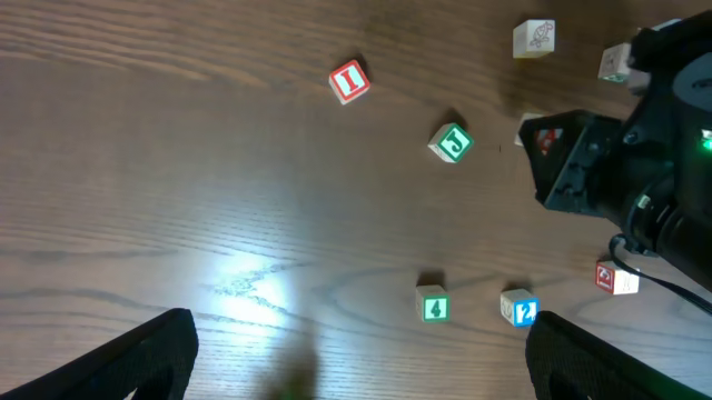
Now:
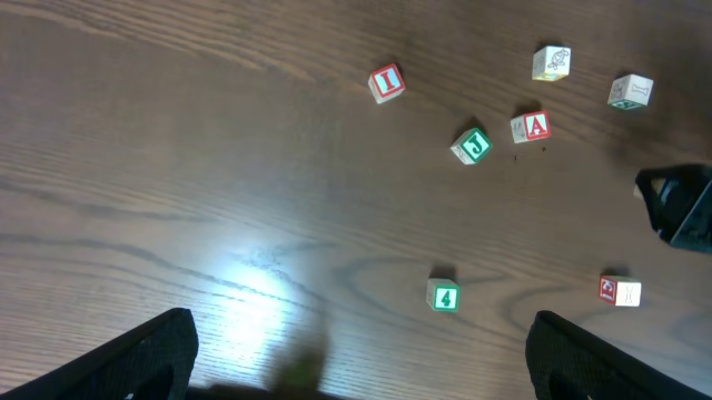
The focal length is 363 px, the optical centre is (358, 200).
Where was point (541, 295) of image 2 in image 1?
[535, 288]
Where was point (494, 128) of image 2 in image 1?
[475, 118]
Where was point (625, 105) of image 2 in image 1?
[618, 77]
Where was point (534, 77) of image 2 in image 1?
[516, 55]
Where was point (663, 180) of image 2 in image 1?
moved
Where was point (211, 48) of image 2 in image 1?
[144, 60]
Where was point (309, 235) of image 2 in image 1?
[284, 255]
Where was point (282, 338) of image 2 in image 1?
[268, 363]
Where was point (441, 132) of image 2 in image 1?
[416, 129]
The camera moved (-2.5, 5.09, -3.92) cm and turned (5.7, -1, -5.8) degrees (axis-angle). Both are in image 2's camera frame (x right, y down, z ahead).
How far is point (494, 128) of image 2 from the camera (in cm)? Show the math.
Match in image 1: (475, 118)
Lens distortion: small
With the camera's turn undone = (475, 118) rotated by (-5.7, 1, 5.8) degrees = (486, 167)
Shift in y = 167 - 128 = 39 px
Pixels from centre = 167 - 200 = -33 px
Depth = (focal length * move down - pixels from centre * move ahead) / shift = (363 * 5.09 - (-33) * (-3.92)) / 39 = (1847.67 - 129.36) / 39 = 1718.31 / 39 = 44.1 cm
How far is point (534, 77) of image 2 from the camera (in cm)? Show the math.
Match in image 1: (516, 55)
Lens distortion: small
With the camera's turn undone = (516, 55) rotated by (-5.7, 1, 5.8) degrees = (530, 111)
Shift in y = 111 - 77 = 34 px
Pixels from centre = 111 - 200 = -89 px
Depth = (focal length * move down - pixels from centre * move ahead) / shift = (363 * 5.09 - (-89) * (-3.92)) / 34 = (1847.67 - 348.88) / 34 = 1498.79 / 34 = 44.1 cm
